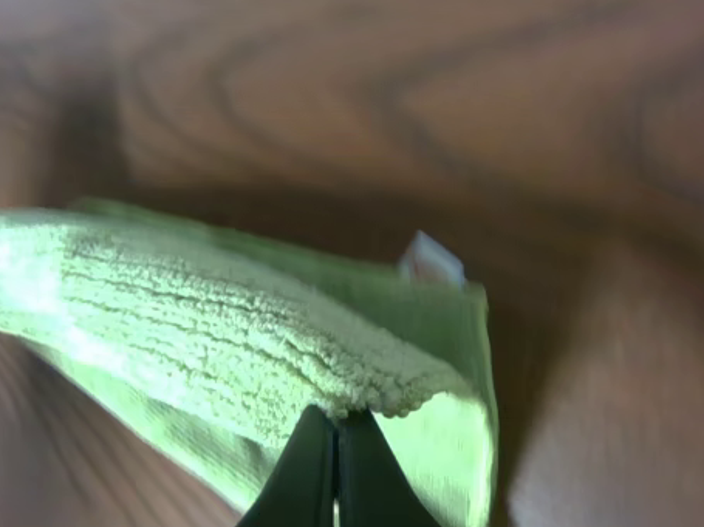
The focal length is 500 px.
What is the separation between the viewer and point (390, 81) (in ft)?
0.673

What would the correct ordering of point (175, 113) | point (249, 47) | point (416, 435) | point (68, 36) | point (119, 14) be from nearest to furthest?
1. point (416, 435)
2. point (249, 47)
3. point (175, 113)
4. point (119, 14)
5. point (68, 36)

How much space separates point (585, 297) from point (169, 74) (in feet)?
0.841

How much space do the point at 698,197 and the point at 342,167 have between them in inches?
4.89

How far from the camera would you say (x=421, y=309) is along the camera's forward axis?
17.9 centimetres

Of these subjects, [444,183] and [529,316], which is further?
[444,183]

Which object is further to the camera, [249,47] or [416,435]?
[249,47]

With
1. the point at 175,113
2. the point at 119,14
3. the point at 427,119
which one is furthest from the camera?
the point at 119,14

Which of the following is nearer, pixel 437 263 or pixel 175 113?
pixel 437 263

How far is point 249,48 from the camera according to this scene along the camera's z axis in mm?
255

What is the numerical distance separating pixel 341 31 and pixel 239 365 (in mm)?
162

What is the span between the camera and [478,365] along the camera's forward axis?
166mm

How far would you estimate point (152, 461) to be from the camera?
252 mm

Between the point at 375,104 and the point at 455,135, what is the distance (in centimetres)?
4.0

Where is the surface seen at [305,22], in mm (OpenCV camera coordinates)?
(-22, -115, 236)

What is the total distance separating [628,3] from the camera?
0.525 ft

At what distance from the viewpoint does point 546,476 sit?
15.5cm

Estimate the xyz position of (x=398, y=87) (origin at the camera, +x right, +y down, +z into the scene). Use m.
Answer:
(0.019, -0.071, 0.203)

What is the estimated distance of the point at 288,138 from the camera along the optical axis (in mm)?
232

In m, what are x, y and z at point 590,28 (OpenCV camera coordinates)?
(0.078, -0.077, 0.165)

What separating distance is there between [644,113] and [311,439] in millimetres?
141

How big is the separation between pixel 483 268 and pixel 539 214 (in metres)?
0.025

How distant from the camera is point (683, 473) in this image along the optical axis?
13.8 centimetres
